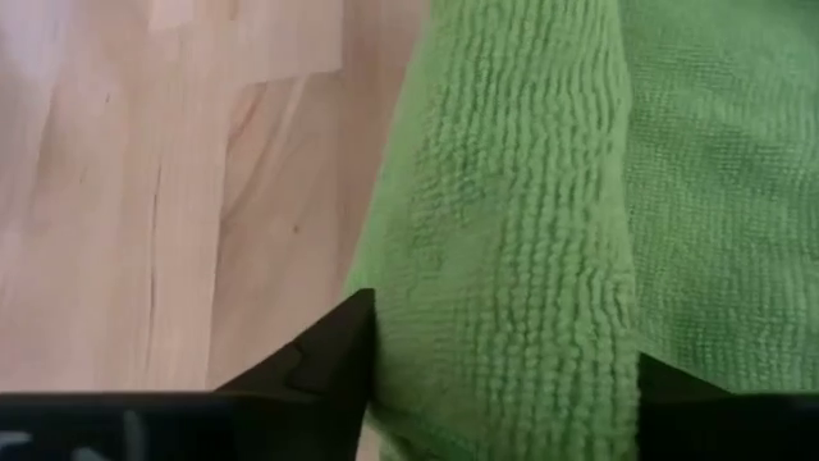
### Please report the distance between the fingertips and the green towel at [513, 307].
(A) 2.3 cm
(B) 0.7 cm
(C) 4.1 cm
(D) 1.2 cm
C

